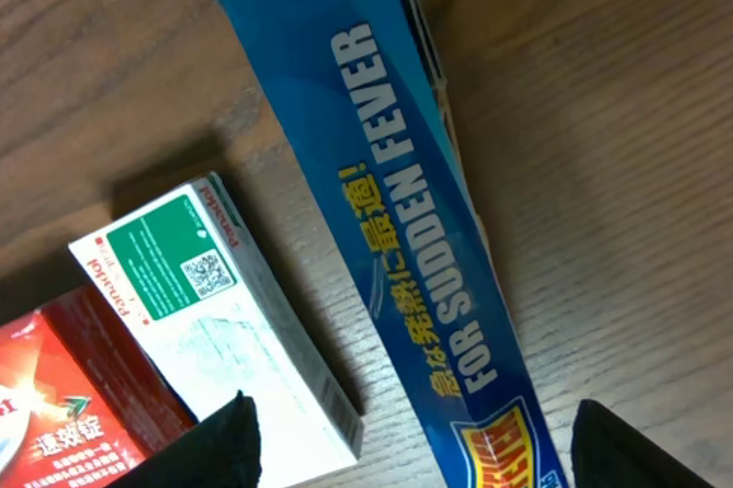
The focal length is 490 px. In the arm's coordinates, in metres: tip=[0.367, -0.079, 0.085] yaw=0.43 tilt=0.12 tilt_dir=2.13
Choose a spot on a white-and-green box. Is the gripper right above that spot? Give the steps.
White-and-green box: at (173, 262)
Spot straight below the gripper: (414, 440)
Offset right in the image ≈ -0.082 m
Offset up in the image ≈ 0.012 m
Image right, in the arm's axes = (cos(yaw), sin(yaw)) = (cos(0.43), sin(0.43)) = (0.909, 0.417)
Image up, in the arm's axes = (-sin(yaw), cos(yaw)) = (-0.417, 0.909)
Move = offset right * image right + offset up * image up = -0.082 * (0.909, 0.417) + 0.012 * (-0.417, 0.909) = (-0.080, -0.023) m
Target = tip + move = (0.367, -0.079) + (-0.080, -0.023) = (0.287, -0.102) m
Distance to move = sqrt((-0.080)^2 + (-0.023)^2) = 0.083 m
Lined up (within 0.02 m)? 0.083 >= 0.02, so no
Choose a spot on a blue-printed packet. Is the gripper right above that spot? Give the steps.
Blue-printed packet: at (337, 43)
Spot straight below the gripper: (414, 440)
Offset right in the image ≈ -0.011 m
Offset up in the image ≈ 0.070 m
Image right, in the arm's axes = (cos(yaw), sin(yaw)) = (cos(0.43), sin(0.43)) = (0.909, 0.417)
Image up, in the arm's axes = (-sin(yaw), cos(yaw)) = (-0.417, 0.909)
Move = offset right * image right + offset up * image up = -0.011 * (0.909, 0.417) + 0.070 * (-0.417, 0.909) = (-0.039, 0.059) m
Target = tip + move = (0.367, -0.079) + (-0.039, 0.059) = (0.328, -0.020) m
Distance to move = sqrt((-0.039)^2 + 0.059^2) = 0.071 m
Lined up (within 0.02 m)? 0.071 >= 0.02, so no
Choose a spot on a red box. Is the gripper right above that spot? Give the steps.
Red box: at (59, 407)
Spot straight below the gripper: (414, 440)
Offset right in the image ≈ -0.131 m
Offset up in the image ≈ -0.042 m, ignoring height (the point only appears above the landing spot because of the viewpoint)
Image right, in the arm's axes = (cos(yaw), sin(yaw)) = (cos(0.43), sin(0.43)) = (0.909, 0.417)
Image up, in the arm's axes = (-sin(yaw), cos(yaw)) = (-0.417, 0.909)
Move = offset right * image right + offset up * image up = -0.131 * (0.909, 0.417) + (-0.042) * (-0.417, 0.909) = (-0.102, -0.093) m
Target = tip + move = (0.367, -0.079) + (-0.102, -0.093) = (0.265, -0.172) m
Distance to move = sqrt((-0.102)^2 + (-0.093)^2) = 0.138 m
Lined up (within 0.02 m)? 0.138 >= 0.02, so no
